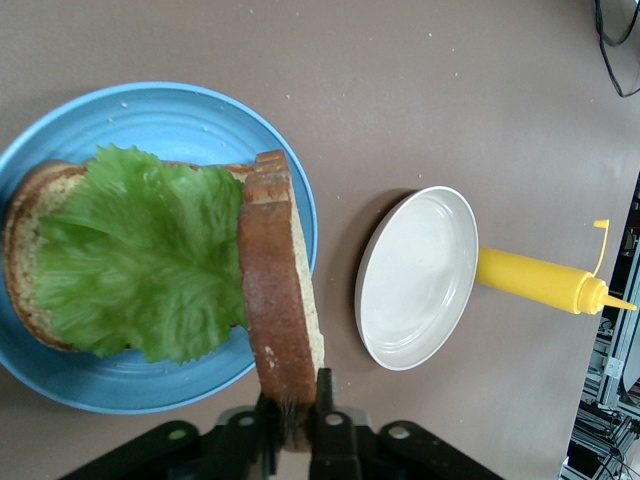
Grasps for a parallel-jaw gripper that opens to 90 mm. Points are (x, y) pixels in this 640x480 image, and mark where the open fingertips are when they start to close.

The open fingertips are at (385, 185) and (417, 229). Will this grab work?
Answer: Yes

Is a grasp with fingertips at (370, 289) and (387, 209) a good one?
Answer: No

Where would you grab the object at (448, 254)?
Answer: [[371, 200], [404, 260]]

